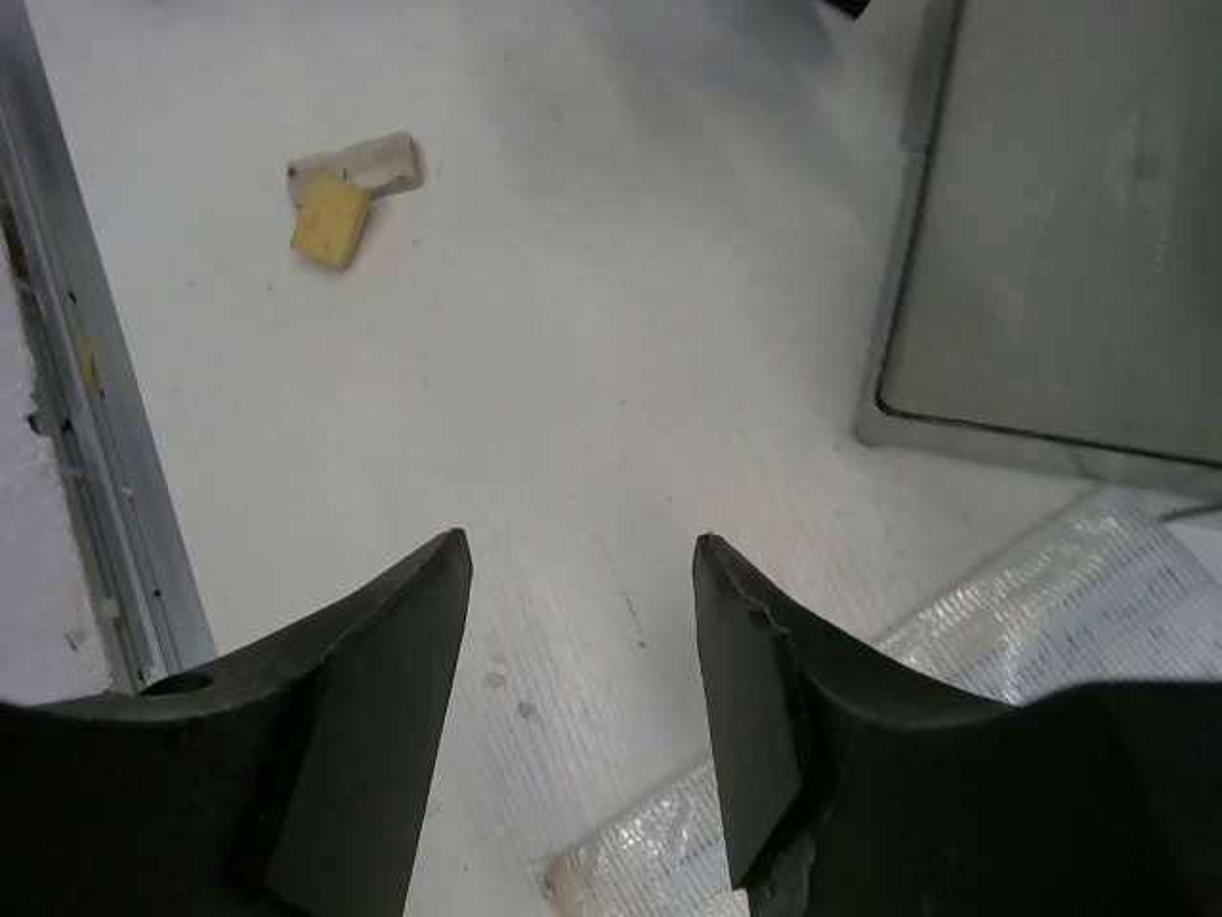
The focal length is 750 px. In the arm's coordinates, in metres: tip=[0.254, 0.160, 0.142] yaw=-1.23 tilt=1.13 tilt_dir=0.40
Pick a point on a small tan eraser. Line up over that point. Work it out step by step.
Small tan eraser: pixel (333, 214)
Spot straight below the gripper: (639, 598)
Gap right in the picture ≈ -0.120 m
Gap up in the picture ≈ 0.147 m
Picture right, in the arm's axes = (cos(yaw), sin(yaw)) = (cos(-1.23), sin(-1.23)) = (0.334, -0.942)
Picture up, in the arm's axes = (-sin(yaw), cos(yaw)) = (0.942, 0.334)
Move = gap right × picture right + gap up × picture up = -0.120 × (0.334, -0.942) + 0.147 × (0.942, 0.334) = (0.098, 0.162) m
Goal = tip + move = (0.254, 0.160) + (0.098, 0.162) = (0.352, 0.322) m
Length of the move = √(0.098² + 0.162²) = 0.189 m
Lined up to begin with (within 0.02 m)? 0.189 ≥ 0.02, so no
